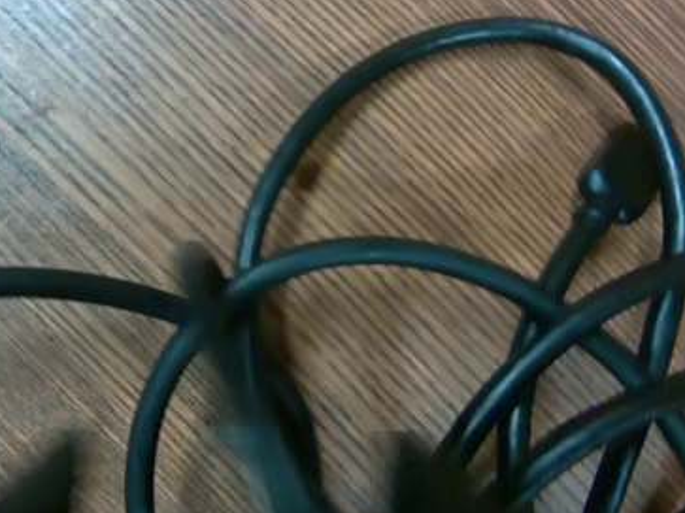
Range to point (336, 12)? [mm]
144 mm
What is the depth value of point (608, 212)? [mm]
148 mm
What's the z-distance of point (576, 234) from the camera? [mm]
150 mm
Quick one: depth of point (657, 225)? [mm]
160 mm
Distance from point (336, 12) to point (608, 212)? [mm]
77 mm
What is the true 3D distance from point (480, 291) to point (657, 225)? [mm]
46 mm
